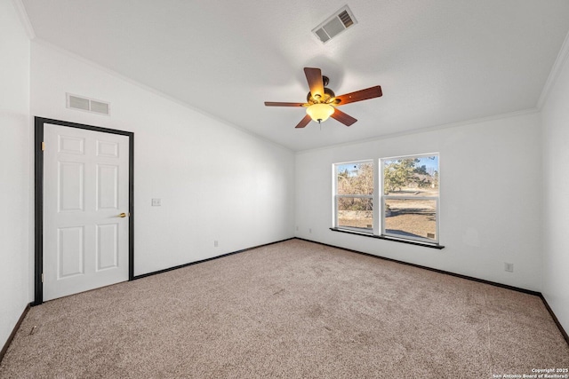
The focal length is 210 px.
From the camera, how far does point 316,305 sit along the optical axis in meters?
2.41

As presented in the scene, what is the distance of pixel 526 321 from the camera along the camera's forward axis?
6.88 ft

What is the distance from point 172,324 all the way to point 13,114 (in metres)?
2.53

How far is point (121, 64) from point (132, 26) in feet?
2.86

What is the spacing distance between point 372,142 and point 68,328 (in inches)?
195

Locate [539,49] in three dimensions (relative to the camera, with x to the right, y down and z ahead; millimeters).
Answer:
(2144, -1183, 1772)

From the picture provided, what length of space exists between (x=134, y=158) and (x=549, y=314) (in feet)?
17.8

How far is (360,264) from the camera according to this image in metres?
3.70

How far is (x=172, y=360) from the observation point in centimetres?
164

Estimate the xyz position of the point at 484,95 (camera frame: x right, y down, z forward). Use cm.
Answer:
(237, -111, 249)

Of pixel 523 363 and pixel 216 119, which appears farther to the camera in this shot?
pixel 216 119

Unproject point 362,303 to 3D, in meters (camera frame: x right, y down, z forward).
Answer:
(0.91, 1.33, 2.46)

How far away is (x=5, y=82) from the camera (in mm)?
1831

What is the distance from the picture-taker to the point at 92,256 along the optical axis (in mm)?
2809

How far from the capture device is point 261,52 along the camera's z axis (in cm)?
226

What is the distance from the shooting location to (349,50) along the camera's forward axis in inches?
80.1

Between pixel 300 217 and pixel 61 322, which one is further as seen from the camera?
pixel 300 217

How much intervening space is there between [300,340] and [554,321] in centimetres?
254

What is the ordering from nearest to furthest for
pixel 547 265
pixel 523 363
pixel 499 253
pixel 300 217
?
pixel 523 363 < pixel 547 265 < pixel 499 253 < pixel 300 217

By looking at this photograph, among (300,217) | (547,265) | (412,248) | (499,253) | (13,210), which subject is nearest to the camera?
(13,210)

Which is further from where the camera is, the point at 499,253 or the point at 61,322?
the point at 499,253

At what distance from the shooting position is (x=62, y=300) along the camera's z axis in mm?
2520

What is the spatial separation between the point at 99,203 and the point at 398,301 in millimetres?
4054
